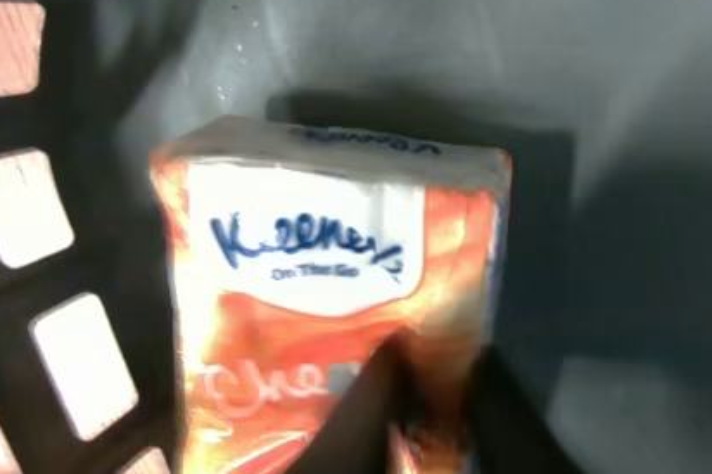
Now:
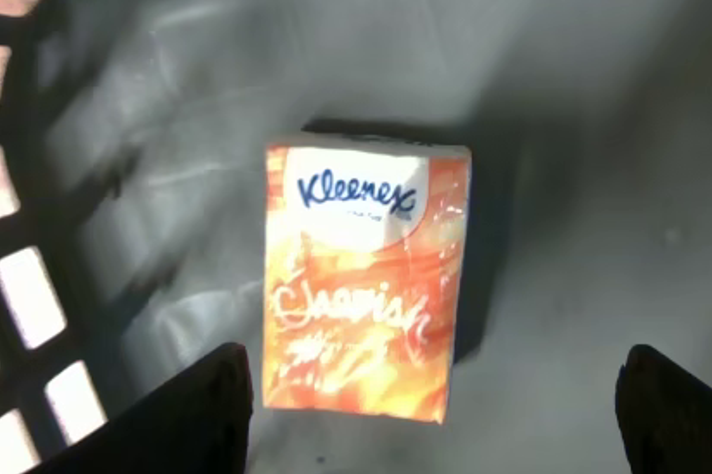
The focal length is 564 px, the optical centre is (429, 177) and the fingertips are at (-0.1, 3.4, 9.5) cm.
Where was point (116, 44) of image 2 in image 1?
out of view
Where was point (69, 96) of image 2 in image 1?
[146, 75]
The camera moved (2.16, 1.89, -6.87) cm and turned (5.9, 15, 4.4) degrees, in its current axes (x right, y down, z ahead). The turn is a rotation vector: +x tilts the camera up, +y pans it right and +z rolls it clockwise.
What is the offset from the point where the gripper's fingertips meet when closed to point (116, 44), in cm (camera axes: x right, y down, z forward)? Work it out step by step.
Same point in image 1: out of view, so can't triangulate
Depth ~ 15.6 cm
Right of the camera = (x - centre x) * depth / focal length = (116 - 429) * 15.6 / 564 = -8.7 cm
Down from the camera = (y - centre y) * depth / focal length = (44 - 177) * 15.6 / 564 = -3.7 cm
Offset = (right, down, depth) - fingertips = (-8.7, -3.7, 15.6) - (-0.1, 3.4, 9.5) = (-8.6, -7.1, 6.1) cm
If I closed now, would that point be between the fingertips? no
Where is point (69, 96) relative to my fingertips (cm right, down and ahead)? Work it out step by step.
Same point in image 1: (146, 75)
Lens distortion: small
Without the rotation = (146, 75) rotated by (-5.9, -15, -4.4) degrees = (-73, 153)
Parallax in x = -73 - 69 = -142 px
Pixels from centre = -73 - 429 = -502 px
Depth = (focal length * move right - pixels from centre * move ahead) / parallax = (564 * 2.16 - (-502) * (-6.87)) / (-142) = (1218.24 - 3448.74) / (-142) = -2230.5 / (-142) = 15.7 cm
Right of the camera = (x - centre x) * depth / focal length = (69 - 429) * 15.7 / 564 = -10.0 cm
Down from the camera = (y - centre y) * depth / focal length = (96 - 177) * 15.7 / 564 = -2.3 cm
Offset = (right, down, depth) - fingertips = (-10.0, -2.3, 15.7) - (-0.1, 3.4, 9.5) = (-9.9, -5.7, 6.2) cm
If I closed now, would that point be between the fingertips? no
